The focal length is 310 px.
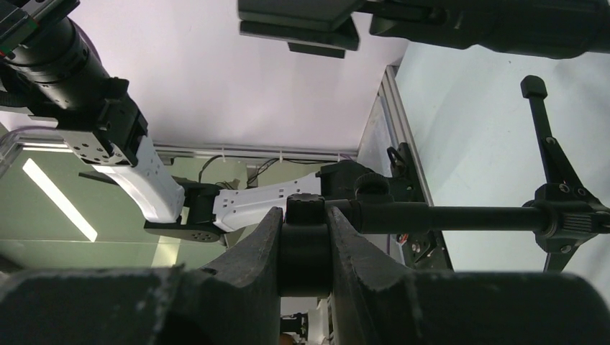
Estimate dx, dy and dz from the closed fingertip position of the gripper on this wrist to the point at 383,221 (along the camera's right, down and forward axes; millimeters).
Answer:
(41, 8, 17)

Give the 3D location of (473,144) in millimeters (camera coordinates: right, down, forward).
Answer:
(194, -34, 359)

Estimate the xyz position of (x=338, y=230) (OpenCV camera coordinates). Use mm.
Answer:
(11, 19, 106)

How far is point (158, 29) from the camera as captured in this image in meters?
0.592

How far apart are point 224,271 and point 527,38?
0.433ft

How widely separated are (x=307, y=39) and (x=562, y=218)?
0.182 metres

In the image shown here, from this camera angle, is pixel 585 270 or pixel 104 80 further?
pixel 104 80

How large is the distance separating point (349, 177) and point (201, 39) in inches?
16.26

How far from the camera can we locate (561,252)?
18.8 cm

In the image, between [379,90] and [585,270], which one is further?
[379,90]

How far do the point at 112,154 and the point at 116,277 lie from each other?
0.376 m

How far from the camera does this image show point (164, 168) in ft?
1.508

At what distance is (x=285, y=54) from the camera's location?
0.645 m

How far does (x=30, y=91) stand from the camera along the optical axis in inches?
11.31

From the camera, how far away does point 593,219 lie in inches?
6.68

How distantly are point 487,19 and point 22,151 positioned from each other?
3.487 ft

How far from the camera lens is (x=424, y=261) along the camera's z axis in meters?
0.452

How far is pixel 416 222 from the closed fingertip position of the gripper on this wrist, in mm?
65

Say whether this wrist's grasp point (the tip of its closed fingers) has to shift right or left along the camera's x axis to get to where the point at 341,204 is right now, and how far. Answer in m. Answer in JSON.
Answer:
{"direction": "right", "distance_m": 0.019}

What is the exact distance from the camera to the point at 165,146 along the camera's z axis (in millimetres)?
843

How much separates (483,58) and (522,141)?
11.9cm

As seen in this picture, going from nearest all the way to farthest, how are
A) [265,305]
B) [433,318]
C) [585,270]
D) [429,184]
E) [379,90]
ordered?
[433,318], [265,305], [585,270], [429,184], [379,90]

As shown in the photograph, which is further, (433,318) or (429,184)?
(429,184)

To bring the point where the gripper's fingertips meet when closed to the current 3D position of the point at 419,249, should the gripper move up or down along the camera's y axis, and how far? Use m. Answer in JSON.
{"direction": "down", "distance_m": 0.095}

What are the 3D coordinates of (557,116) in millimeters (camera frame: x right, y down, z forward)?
(204, -47, 250)

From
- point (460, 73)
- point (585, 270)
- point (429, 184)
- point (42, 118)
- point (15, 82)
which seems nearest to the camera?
point (585, 270)

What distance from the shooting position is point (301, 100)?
74.2cm
